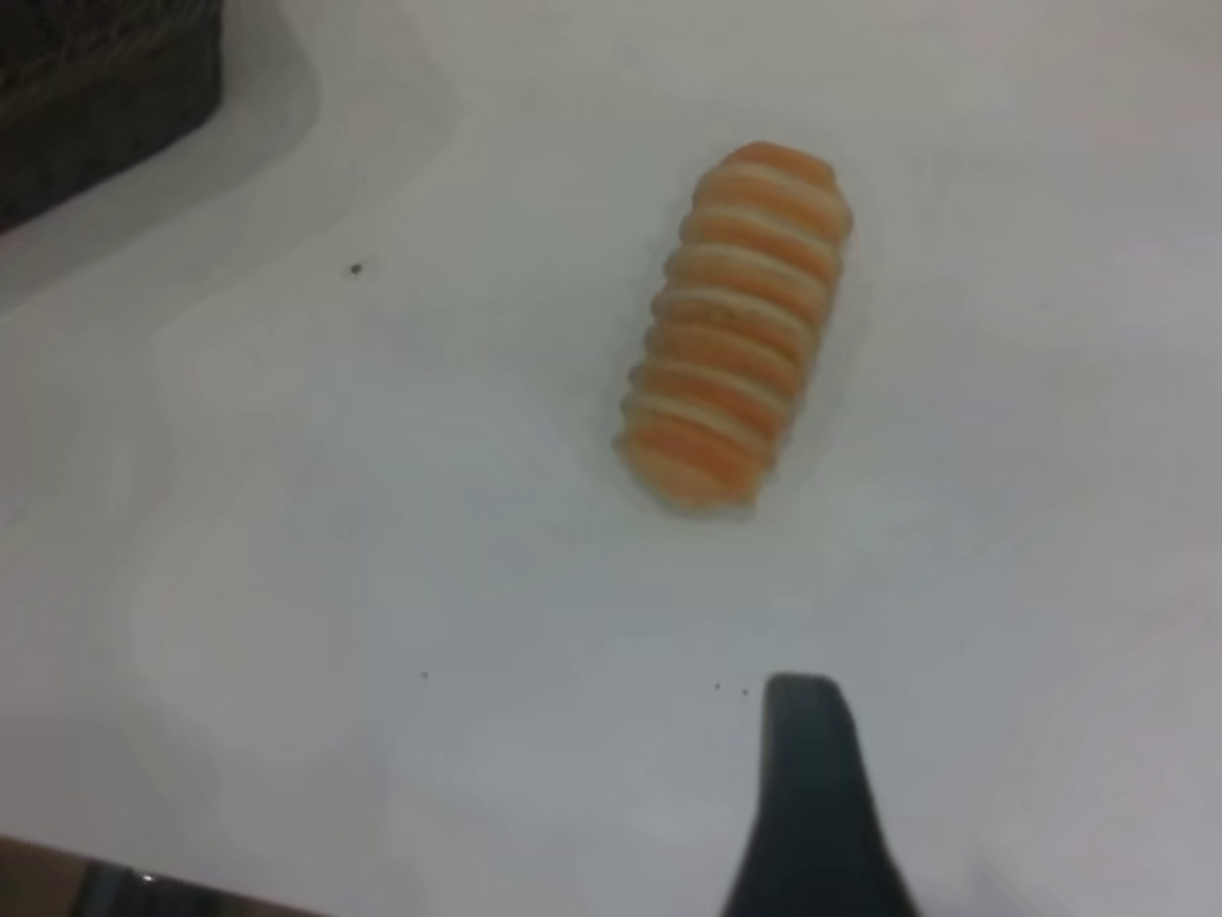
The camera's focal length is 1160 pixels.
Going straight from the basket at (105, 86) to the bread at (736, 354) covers 10.8 inches.
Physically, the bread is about 5.7 inches in length.
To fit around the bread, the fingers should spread 2.5 inches.
